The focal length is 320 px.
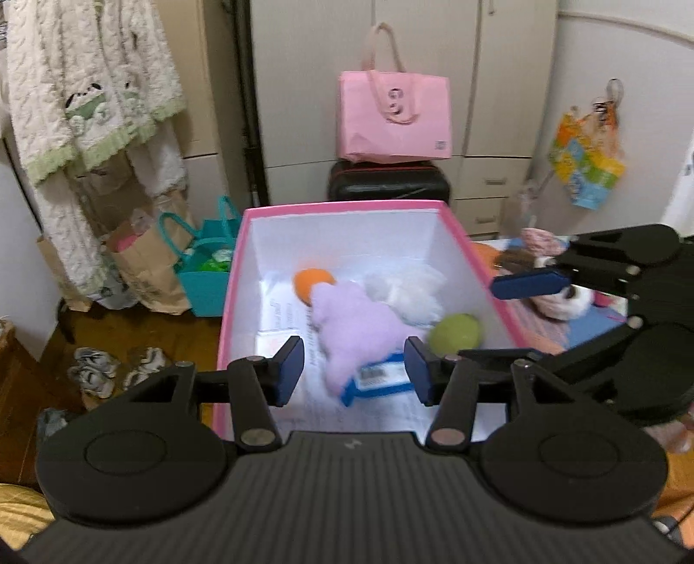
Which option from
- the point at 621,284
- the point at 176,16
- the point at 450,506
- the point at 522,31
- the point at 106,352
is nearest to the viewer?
the point at 450,506

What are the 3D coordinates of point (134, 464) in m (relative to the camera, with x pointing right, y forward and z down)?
(-0.041, 0.042, 0.037)

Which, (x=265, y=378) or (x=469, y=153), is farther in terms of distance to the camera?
(x=469, y=153)

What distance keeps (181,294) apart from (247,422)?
1.042 m

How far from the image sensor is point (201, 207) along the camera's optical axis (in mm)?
1161

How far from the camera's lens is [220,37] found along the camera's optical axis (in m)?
0.845

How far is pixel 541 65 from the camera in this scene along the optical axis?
867 millimetres

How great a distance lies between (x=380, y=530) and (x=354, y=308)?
257 mm

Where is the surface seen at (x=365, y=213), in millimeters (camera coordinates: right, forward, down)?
(16, 332, -56)

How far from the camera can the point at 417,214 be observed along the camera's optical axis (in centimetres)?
33.9

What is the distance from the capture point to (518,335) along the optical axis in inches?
8.27

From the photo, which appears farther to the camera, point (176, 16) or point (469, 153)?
point (469, 153)

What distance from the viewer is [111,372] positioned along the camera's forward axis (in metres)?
0.916

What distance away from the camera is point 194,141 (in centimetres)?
99.0

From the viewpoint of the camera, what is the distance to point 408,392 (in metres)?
0.283

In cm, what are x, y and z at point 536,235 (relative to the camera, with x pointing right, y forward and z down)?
(25.3, 38.6, -4.3)

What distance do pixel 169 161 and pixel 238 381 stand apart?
1.109 m

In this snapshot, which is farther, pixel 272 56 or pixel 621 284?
pixel 272 56

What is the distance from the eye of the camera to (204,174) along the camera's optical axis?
1079 mm

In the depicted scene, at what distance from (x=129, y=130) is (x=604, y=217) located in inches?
55.35

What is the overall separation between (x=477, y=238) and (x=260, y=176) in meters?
0.973

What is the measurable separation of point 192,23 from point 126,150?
17.93 inches

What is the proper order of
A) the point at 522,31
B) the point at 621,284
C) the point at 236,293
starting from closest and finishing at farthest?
the point at 621,284
the point at 236,293
the point at 522,31
